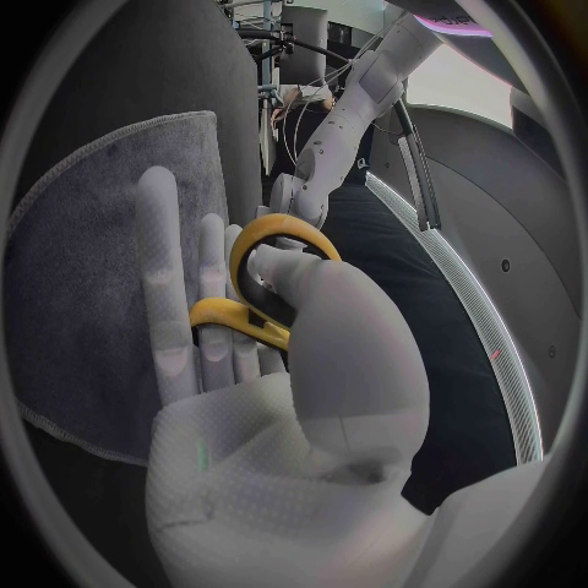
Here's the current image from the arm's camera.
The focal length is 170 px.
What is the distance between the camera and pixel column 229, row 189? Pixel column 229, row 189 sits about 29cm away.
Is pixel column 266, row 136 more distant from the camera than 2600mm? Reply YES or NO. NO
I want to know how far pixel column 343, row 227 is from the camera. Its depth is about 151cm.
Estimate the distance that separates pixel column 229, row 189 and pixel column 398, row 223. ~194cm
